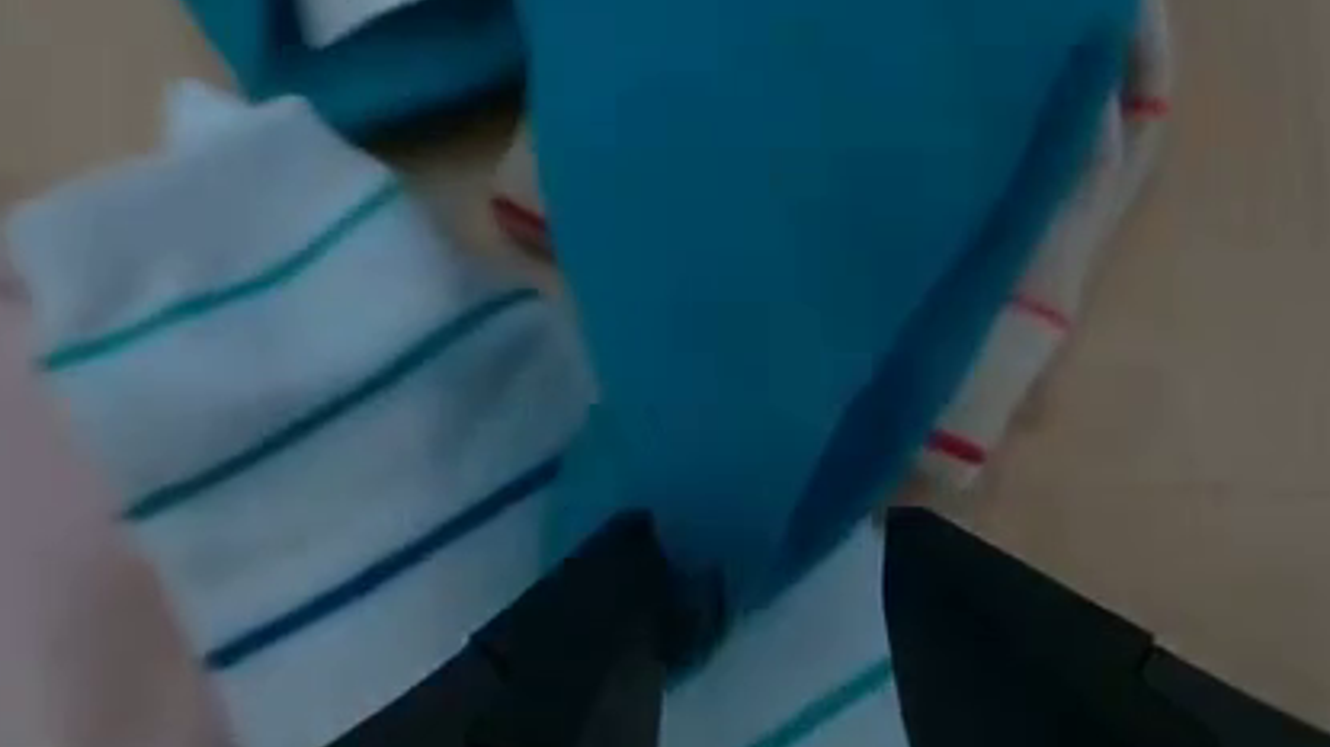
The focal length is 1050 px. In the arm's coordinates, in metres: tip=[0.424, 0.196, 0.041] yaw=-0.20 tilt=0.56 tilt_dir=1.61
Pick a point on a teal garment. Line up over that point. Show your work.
Teal garment: at (828, 142)
Going straight down, the gripper lands at: (779, 550)
Gap right in the image ≈ 0.006 m
Gap up in the image ≈ 0.041 m
Image right, in the arm's axes = (cos(yaw), sin(yaw)) = (cos(-0.20), sin(-0.20)) = (0.980, -0.199)
Image up, in the arm's axes = (-sin(yaw), cos(yaw)) = (0.199, 0.980)
Move = gap right × image right + gap up × image up = 0.006 × (0.980, -0.199) + 0.041 × (0.199, 0.980) = (0.014, 0.039) m
New position = tip + move = (0.424, 0.196) + (0.014, 0.039) = (0.438, 0.235) m
Length of the move = √(0.014² + 0.039²) = 0.041 m
Lined up to begin with (within 0.02 m)? 0.041 ≥ 0.02, so no
